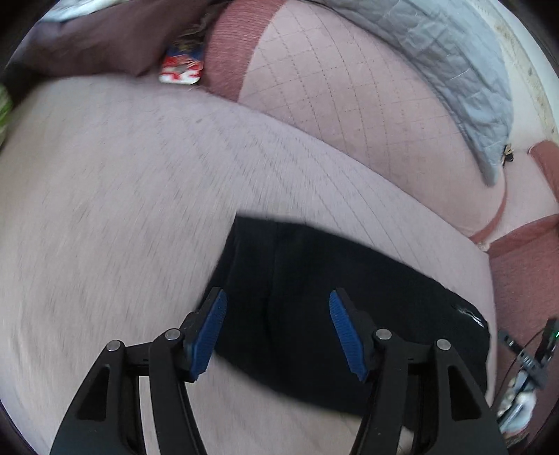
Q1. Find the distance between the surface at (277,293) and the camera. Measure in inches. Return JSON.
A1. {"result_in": 6}

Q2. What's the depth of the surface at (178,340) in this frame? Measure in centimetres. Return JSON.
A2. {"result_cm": 7}

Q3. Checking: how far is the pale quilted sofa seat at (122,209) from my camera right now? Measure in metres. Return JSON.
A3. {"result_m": 0.14}

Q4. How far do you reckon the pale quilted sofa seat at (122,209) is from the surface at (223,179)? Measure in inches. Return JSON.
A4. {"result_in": 4}

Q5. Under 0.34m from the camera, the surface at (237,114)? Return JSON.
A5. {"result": true}

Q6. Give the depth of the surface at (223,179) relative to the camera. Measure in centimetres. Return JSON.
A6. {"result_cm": 19}

